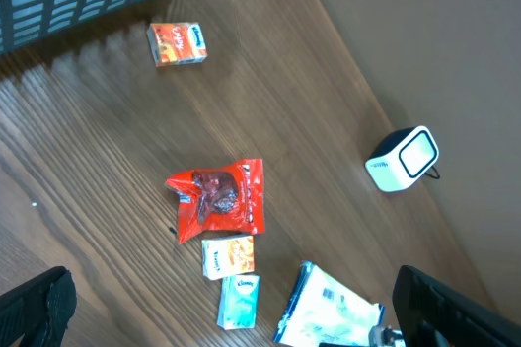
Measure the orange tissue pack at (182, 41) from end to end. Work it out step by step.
Real size ≈ 7.5 cm
Endpoints: (150, 45), (203, 40)
Size in pixels = √((203 - 150)² + (45 - 40)²) = 53 px
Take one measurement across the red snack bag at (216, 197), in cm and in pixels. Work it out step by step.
Real size ≈ 8.4 cm
Endpoints: (213, 169), (221, 229)
Size in pixels = √((221 - 213)² + (229 - 169)²) = 61 px
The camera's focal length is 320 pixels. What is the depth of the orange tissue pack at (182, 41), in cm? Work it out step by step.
Distance = focal length × real size / size in pixels = 320 × 7.5 / 53 = 45.3 cm
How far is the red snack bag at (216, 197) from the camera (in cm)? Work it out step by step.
Distance = focal length × real size / size in pixels = 320 × 8.4 / 61 = 44.1 cm
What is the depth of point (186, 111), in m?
0.46
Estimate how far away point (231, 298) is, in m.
0.44
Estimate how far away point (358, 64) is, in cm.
67.8
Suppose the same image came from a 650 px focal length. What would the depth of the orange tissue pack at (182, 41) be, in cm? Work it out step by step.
Distance = focal length × real size / size in pixels = 650 × 7.5 / 53 = 92.0 cm
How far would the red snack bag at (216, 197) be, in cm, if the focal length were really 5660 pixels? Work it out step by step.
Distance = focal length × real size / size in pixels = 5660 × 8.4 / 61 = 779.4 cm
